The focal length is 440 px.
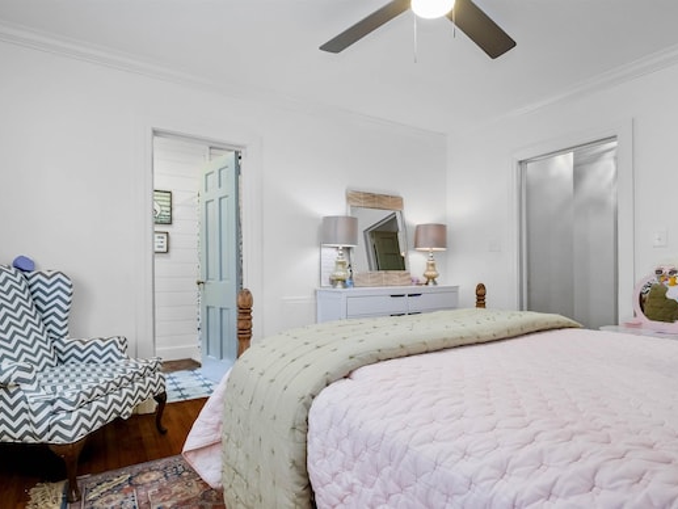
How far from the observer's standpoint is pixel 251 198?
3.45m

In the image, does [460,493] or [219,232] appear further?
[219,232]

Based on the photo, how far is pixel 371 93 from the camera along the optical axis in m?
3.52

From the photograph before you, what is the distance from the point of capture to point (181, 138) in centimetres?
322

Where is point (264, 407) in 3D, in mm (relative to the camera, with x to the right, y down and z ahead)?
(-218, 446, 1279)

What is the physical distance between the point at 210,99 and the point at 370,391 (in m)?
2.86

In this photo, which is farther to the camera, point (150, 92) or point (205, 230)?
point (205, 230)

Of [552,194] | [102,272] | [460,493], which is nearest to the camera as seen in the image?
[460,493]

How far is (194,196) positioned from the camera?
488cm

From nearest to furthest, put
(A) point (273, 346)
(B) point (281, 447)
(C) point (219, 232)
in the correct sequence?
(B) point (281, 447), (A) point (273, 346), (C) point (219, 232)

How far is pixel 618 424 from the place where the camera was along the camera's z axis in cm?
84

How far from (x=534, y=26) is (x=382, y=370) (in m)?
2.32

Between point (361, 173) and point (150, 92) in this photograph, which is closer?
point (150, 92)

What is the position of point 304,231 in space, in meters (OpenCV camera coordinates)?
(-0.29, -0.19, 3.71)

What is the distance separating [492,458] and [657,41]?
10.2ft

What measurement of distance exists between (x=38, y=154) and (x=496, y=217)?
142 inches

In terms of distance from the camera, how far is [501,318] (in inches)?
74.7

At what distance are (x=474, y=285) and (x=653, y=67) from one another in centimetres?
220

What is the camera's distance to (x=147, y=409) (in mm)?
2953

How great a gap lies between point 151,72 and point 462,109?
2.53 metres

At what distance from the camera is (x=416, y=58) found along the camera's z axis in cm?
292

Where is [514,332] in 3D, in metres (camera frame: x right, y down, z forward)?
(0.70, 0.31, 1.74)

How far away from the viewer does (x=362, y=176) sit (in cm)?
406
